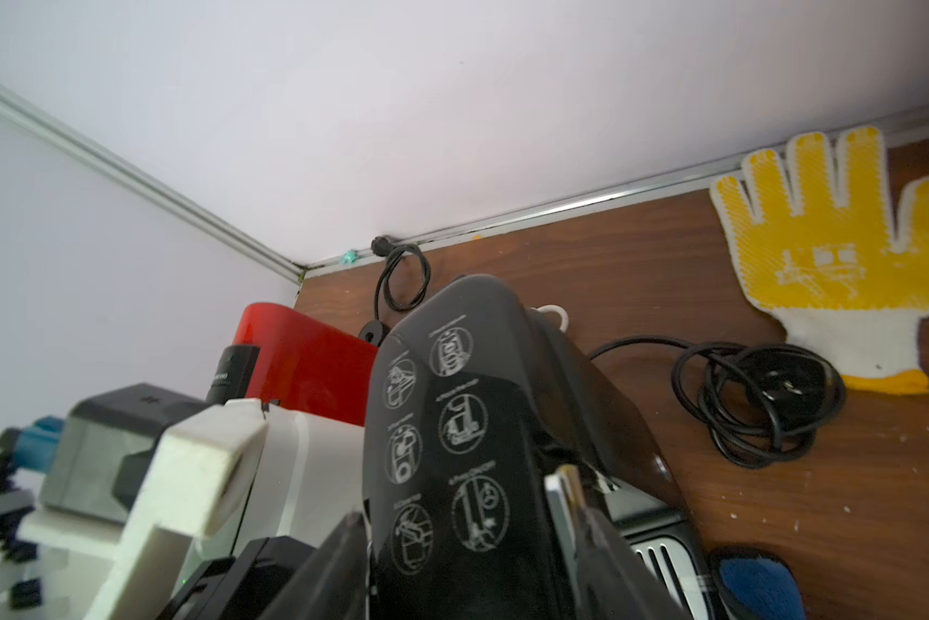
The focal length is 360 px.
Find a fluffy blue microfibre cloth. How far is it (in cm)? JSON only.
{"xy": [761, 582], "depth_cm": 24.4}
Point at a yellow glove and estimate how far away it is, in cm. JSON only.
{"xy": [847, 276], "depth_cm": 27.8}
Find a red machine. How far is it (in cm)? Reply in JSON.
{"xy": [292, 361], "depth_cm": 42.2}
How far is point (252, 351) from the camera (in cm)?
39.8
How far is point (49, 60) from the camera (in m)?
0.46
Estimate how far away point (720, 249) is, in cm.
34.6
